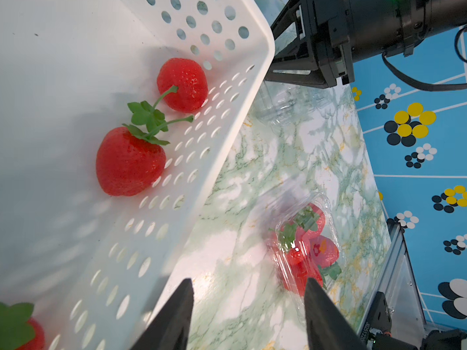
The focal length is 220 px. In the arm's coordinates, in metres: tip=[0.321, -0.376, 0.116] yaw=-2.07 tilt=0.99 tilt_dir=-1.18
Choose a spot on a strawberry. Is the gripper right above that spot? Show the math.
Strawberry: at (180, 73)
Going straight down, the gripper lands at: (153, 263)
Offset right in the image ≈ -0.005 m (measured in the arm's xy plane; from this camera angle, the point appears right of the landing spot)
Offset up in the image ≈ 0.132 m
Image right, in the arm's axes = (cos(yaw), sin(yaw)) = (cos(-2.07), sin(-2.07)) = (-0.479, -0.878)
Image up, in the arm's axes = (-sin(yaw), cos(yaw)) = (0.878, -0.479)
Move = offset right × image right + offset up × image up = -0.005 × (-0.479, -0.878) + 0.132 × (0.878, -0.479) = (0.118, -0.059) m
Goal = tip + move = (0.321, -0.376) + (0.118, -0.059) = (0.439, -0.435) m
Length of the move = √(0.118² + (-0.059)²) = 0.132 m
Lined up (within 0.02 m)? 0.132 ≥ 0.02, so no
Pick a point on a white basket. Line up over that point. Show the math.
White basket: at (93, 322)
Going straight down, the gripper lands at: (153, 263)
Offset right in the image ≈ -0.043 m
Offset up in the image ≈ -0.015 m
Image right, in the arm's axes = (cos(yaw), sin(yaw)) = (cos(-2.07), sin(-2.07)) = (-0.479, -0.878)
Image up, in the arm's axes = (-sin(yaw), cos(yaw)) = (0.878, -0.479)
Move = offset right × image right + offset up × image up = -0.043 × (-0.479, -0.878) + (-0.015) × (0.878, -0.479) = (0.007, 0.045) m
Goal = tip + move = (0.321, -0.376) + (0.007, 0.045) = (0.328, -0.331) m
Length of the move = √(0.007² + 0.045²) = 0.046 m
Lined up already (within 0.02 m)? 0.046 ≥ 0.02, so no
